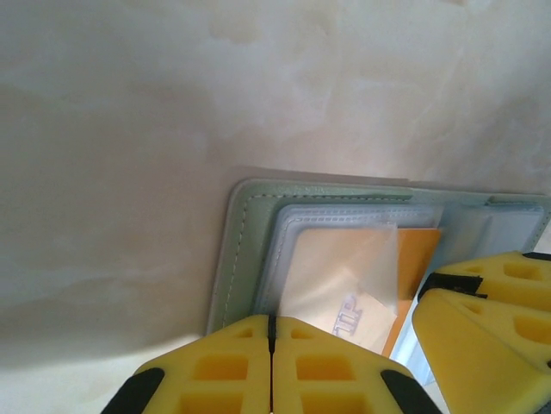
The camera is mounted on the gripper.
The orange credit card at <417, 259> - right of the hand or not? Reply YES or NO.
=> YES
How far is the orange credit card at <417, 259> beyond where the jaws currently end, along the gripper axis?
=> 2.6 centimetres in the pointing direction.
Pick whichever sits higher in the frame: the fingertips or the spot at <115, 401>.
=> In the frame, the fingertips appear higher than the spot at <115, 401>.
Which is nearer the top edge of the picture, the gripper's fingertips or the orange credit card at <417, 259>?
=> The orange credit card at <417, 259> is closer to the top edge than the gripper's fingertips.
